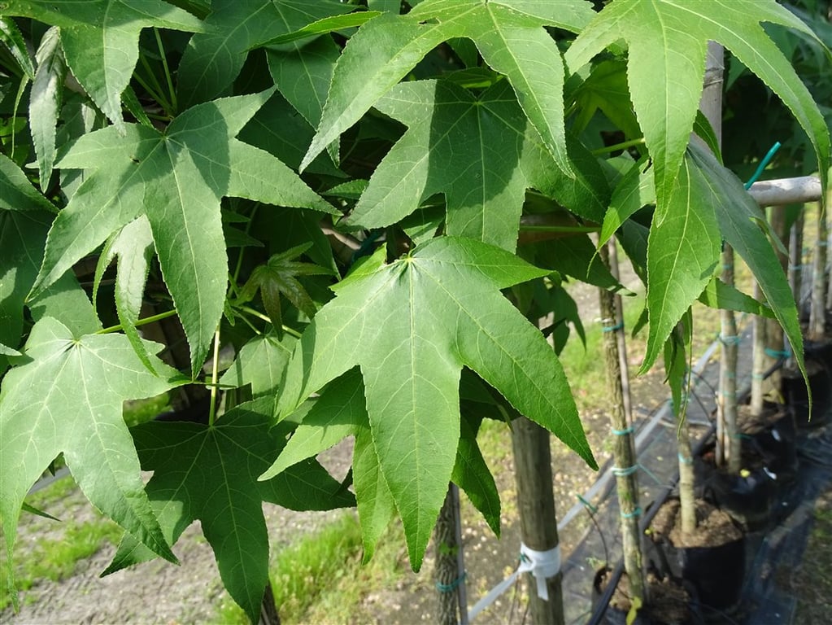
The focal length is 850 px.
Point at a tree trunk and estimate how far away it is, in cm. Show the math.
Pixel: (623, 434)
Edge pixels: (606, 247), (641, 601)
Apparent size = √((641 − 606)² + (601 − 247)²) = 356 px
Physical size ≈ 82.6 cm
Distance = focal length × physical size / apparent size = 850 × 82.6 / 356 = 197.2 cm
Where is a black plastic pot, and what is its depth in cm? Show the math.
Pixel: (703, 566)
Edge pixels: (647, 544), (743, 583)
Apparent size = √((743 − 647)² + (583 − 544)²) = 104 px
Physical size ≈ 27.5 cm
Distance = focal length × physical size / apparent size = 850 × 27.5 / 104 = 224.8 cm
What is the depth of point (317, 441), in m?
0.942
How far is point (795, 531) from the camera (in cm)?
258.5
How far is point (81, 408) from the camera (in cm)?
95.1
